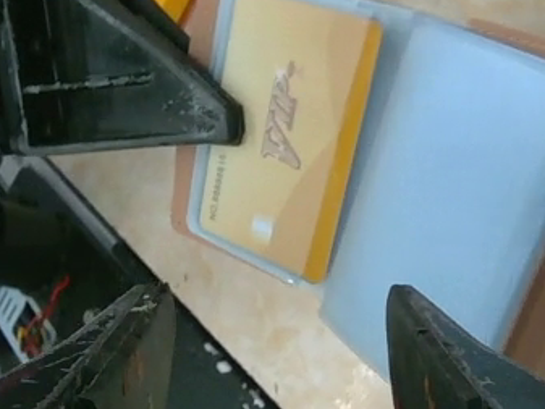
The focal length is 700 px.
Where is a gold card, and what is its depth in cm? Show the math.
Pixel: (299, 59)
Edge pixels: (253, 251), (311, 4)
Apparent span = √((311 - 253)² + (251 - 4)²) = 254 px
Real span ≈ 8.4 cm
Depth = focal length · real span / apparent span = 700 · 8.4 / 254 = 23.1 cm
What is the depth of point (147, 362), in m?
0.122
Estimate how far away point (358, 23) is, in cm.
20.6
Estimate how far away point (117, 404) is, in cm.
9.9
